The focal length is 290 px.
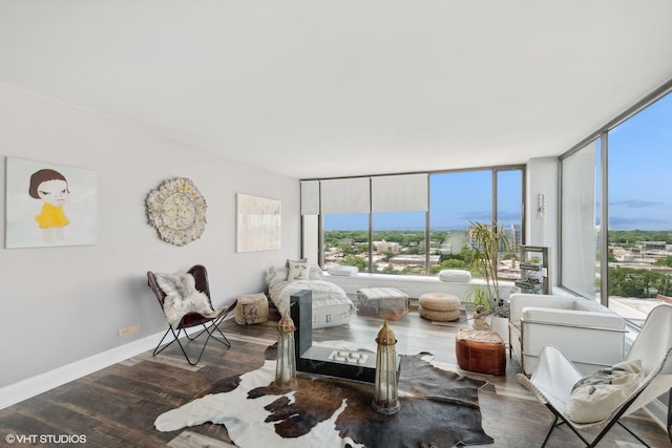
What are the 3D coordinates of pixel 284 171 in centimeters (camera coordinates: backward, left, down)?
(-602, 107, -108)

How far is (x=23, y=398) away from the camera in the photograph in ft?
8.11

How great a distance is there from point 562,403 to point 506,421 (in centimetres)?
52

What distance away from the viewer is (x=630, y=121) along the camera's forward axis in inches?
115

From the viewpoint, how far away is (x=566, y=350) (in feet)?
8.49

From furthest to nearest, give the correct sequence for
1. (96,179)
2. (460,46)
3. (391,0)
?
(96,179), (460,46), (391,0)

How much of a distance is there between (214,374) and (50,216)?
6.96ft

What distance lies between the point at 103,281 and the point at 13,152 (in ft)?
4.59

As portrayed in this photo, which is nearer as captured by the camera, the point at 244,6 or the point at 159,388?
the point at 244,6

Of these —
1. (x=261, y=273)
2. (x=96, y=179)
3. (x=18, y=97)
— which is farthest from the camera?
(x=261, y=273)

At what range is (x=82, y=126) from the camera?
9.63 ft

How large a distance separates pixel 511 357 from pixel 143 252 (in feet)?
14.7

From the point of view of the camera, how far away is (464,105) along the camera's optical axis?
9.08 feet

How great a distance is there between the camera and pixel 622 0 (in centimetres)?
150

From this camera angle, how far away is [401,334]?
3.11 meters

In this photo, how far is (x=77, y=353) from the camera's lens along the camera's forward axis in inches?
113

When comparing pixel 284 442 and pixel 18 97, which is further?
pixel 18 97

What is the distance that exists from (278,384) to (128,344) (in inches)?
77.1

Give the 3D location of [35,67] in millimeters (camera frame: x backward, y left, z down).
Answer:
(-2170, 2229, -1159)

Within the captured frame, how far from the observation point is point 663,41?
6.01ft

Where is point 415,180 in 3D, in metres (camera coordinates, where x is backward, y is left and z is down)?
(-6.00, -1.63, -0.88)

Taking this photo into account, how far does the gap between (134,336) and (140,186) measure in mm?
1759
